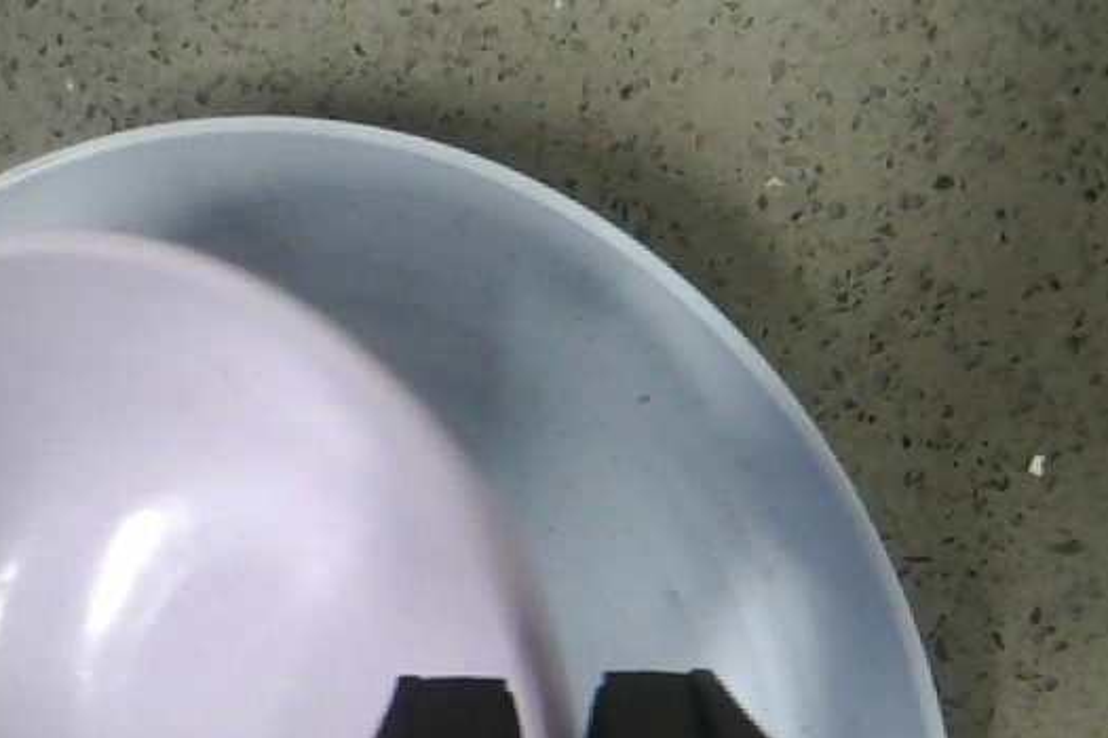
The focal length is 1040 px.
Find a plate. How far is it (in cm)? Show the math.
Pixel: (697, 532)
Edge pixels: (86, 143), (935, 700)
Size in pixels = √((935 - 86)² + (700 - 143)²) = 1015 px
Actual size ≈ 15.7 cm
Distance = focal length × actual size / size in pixels = 1040 × 15.7 / 1015 = 16.1 cm
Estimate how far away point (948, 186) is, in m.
0.162
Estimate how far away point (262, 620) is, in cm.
16.6
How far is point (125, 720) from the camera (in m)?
0.169
